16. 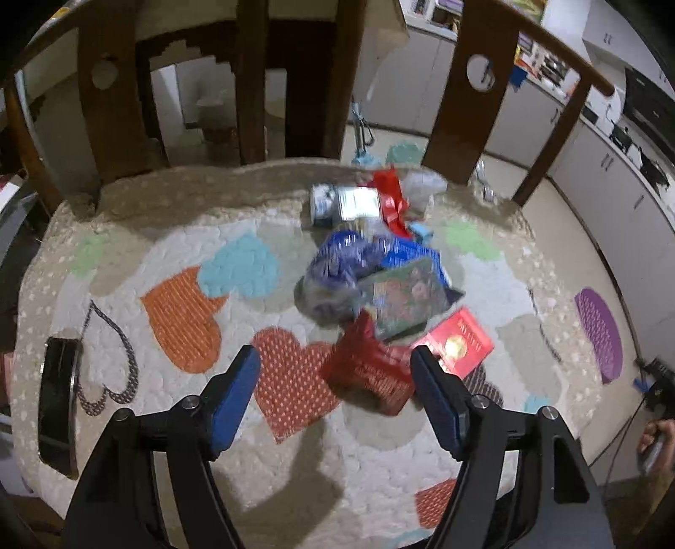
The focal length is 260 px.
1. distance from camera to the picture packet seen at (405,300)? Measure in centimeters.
22.2
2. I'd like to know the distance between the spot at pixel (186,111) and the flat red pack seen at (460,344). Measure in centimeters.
175.0
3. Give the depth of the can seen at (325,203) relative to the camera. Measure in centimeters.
29.0
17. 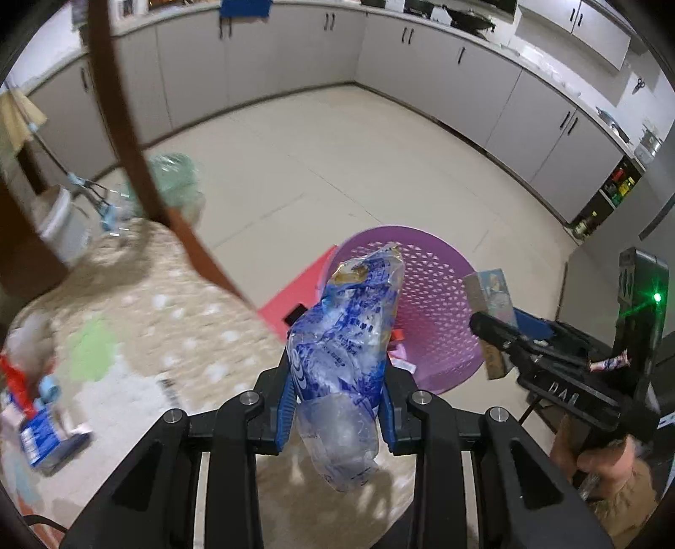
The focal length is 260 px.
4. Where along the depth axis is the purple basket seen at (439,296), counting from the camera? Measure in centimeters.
37.4
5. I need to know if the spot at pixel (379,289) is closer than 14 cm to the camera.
Yes.
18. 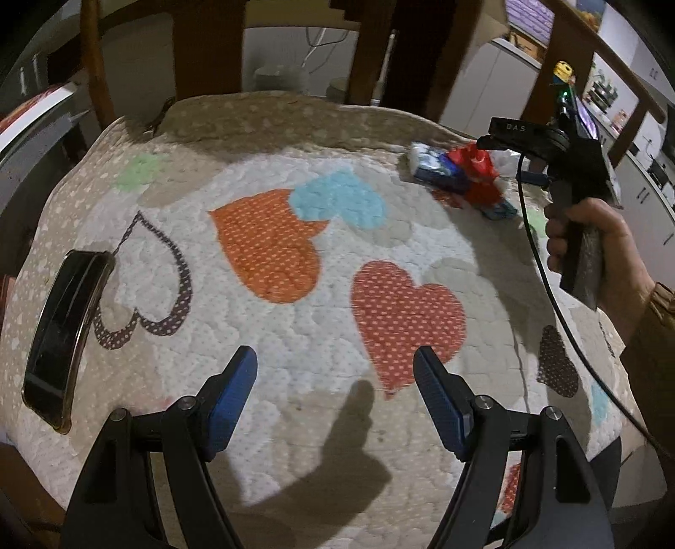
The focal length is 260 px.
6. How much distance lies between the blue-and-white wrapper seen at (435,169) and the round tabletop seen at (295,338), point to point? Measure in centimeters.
22.9
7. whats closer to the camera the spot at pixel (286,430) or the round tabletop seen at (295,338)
spot at pixel (286,430)
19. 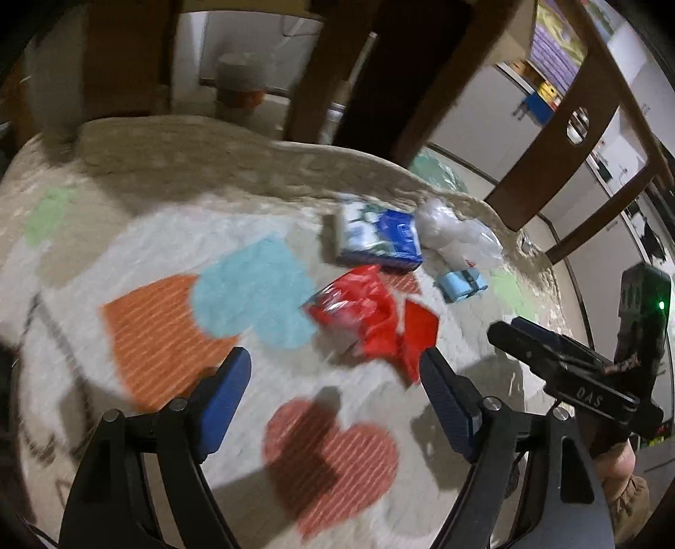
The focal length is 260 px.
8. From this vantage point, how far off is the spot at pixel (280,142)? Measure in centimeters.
17.8
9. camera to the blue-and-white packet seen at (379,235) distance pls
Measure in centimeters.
20.8
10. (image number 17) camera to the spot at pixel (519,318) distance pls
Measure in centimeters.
18.8
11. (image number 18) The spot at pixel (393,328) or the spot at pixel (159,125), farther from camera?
spot at pixel (159,125)
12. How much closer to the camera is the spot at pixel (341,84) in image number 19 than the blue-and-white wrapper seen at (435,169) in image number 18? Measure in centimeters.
10.6
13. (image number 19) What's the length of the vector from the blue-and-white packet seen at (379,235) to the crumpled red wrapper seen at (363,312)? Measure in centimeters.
6.7
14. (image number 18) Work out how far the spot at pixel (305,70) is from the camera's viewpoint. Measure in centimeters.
92.1
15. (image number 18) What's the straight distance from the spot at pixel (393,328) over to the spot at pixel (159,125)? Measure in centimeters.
41.4
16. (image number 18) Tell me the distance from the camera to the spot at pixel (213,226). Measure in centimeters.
19.9
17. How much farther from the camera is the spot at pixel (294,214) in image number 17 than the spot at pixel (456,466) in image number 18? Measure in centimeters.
75.5
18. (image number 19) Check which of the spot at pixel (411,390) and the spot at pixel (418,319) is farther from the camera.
spot at pixel (418,319)
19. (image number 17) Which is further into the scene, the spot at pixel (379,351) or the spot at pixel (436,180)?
spot at pixel (436,180)
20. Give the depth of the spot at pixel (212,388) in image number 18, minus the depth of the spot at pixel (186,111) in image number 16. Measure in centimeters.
-104.9
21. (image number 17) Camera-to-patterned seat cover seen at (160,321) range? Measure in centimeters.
20.6
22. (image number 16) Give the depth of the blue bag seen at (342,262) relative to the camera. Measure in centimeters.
20.5
